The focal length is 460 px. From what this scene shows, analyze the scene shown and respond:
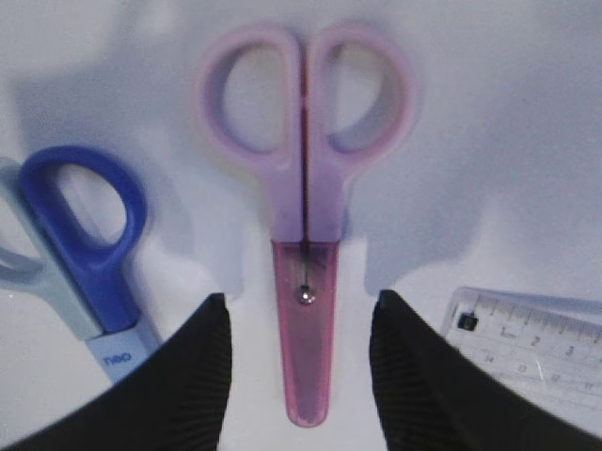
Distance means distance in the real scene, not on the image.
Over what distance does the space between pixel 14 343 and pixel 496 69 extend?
16.3cm

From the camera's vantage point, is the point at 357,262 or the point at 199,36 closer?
the point at 199,36

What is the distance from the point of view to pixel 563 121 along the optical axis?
0.378ft

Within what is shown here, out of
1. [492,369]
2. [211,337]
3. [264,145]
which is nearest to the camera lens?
[211,337]

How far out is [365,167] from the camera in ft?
0.39

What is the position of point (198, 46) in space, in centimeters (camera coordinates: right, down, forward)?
(-2.5, -3.9, 11.1)

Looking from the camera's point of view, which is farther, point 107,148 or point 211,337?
point 107,148

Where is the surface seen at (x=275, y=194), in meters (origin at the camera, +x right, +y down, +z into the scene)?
(-0.007, -0.003, 0.122)

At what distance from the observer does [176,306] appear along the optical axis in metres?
0.14

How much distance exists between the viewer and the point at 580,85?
4.40 inches

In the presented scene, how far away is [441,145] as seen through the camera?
0.390 ft

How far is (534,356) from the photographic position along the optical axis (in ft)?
0.47

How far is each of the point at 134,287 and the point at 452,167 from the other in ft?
0.32

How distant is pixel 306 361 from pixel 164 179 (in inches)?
2.79

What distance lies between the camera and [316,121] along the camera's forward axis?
0.12 meters

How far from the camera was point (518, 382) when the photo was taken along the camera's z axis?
14.9cm

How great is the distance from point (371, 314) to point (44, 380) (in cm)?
11.0

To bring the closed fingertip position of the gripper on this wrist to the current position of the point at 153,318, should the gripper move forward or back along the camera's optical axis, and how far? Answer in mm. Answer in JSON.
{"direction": "forward", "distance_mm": 22}

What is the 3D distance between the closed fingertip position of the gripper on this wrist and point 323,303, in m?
0.02

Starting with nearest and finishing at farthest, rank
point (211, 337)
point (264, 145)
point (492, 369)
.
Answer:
point (211, 337)
point (264, 145)
point (492, 369)

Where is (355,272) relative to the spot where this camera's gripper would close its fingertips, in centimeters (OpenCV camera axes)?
(1.6, -0.7, 1.3)

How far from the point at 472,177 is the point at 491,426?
0.07 metres

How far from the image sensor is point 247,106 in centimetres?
11.6

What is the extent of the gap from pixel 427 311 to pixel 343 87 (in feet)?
0.23

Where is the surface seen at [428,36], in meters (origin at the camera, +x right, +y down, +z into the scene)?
(0.029, -0.040, 0.109)

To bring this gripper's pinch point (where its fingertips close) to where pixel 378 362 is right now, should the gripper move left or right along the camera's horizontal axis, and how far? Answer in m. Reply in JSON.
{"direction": "right", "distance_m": 0.019}

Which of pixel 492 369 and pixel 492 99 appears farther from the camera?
pixel 492 369
